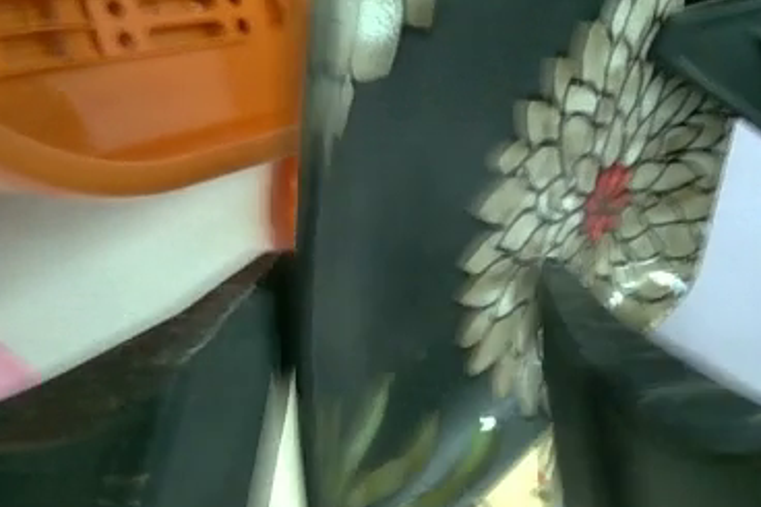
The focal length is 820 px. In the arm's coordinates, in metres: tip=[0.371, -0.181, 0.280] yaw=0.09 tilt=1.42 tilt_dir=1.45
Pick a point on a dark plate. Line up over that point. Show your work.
Dark plate: pixel (493, 141)
Where the gripper would land: (356, 285)
Error right in the image ≈ 0.030 m
Error up in the image ≈ 0.039 m
Image right, in the arm's axes = (cos(yaw), sin(yaw)) = (cos(0.09), sin(0.09)) = (0.996, 0.090)
Image up, in the arm's axes = (-sin(yaw), cos(yaw)) = (-0.090, 0.996)
Move = error right · image right + error up · image up = 0.030 · (0.996, 0.090) + 0.039 · (-0.090, 0.996) = (0.026, 0.042) m
New position = tip + move = (0.371, -0.181) + (0.026, 0.042) = (0.397, -0.139) m
Length of the move = √(0.026² + 0.042²) = 0.049 m
Lined up to begin with (within 0.02 m)? 0.049 ≥ 0.02, so no
